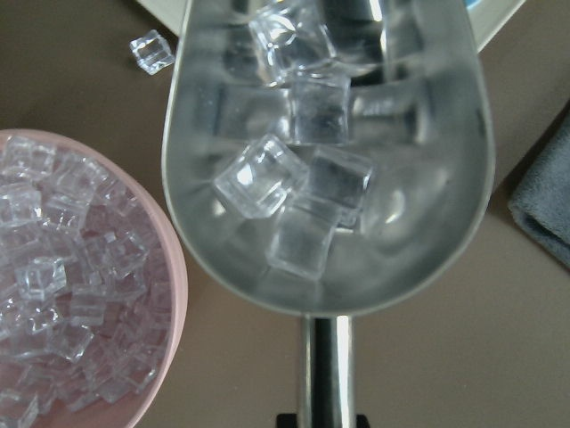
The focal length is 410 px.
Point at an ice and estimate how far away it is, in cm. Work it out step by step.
Pixel: (151, 51)
Endpoints: (143, 36), (160, 69)
Apparent span = sqrt((160 - 143)^2 + (69 - 36)^2) = 37 px
Real span: about 2.9 cm
Depth = focal length * real span / apparent span = 410 * 2.9 / 37 = 32.1 cm
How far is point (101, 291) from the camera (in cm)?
29.0
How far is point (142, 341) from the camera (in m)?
0.28
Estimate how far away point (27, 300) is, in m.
0.28
